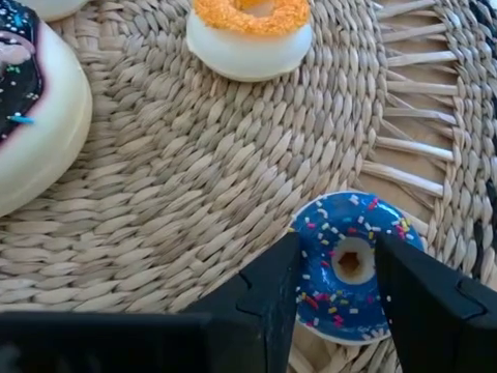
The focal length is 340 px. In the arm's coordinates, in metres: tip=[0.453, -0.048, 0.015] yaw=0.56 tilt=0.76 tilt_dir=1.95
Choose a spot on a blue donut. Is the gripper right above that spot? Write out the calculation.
Blue donut: at (337, 223)
Spot straight below the gripper: (325, 249)
Error right in the image ≈ 0.004 m
Error up in the image ≈ 0.008 m
Image right, in the arm's axes = (cos(yaw), sin(yaw)) = (cos(0.56), sin(0.56)) = (0.847, 0.531)
Image up, in the arm's axes = (-sin(yaw), cos(yaw)) = (-0.531, 0.847)
Move = error right × image right + error up × image up = 0.004 × (0.847, 0.531) + 0.008 × (-0.531, 0.847) = (-0.001, 0.009) m
Goal = tip + move = (0.453, -0.048) + (-0.001, 0.009) = (0.452, -0.039) m
Distance to move = √((-0.001)² + 0.009²) = 0.009 m
Lined up (within 0.02 m)? 0.009 < 0.02, so yes
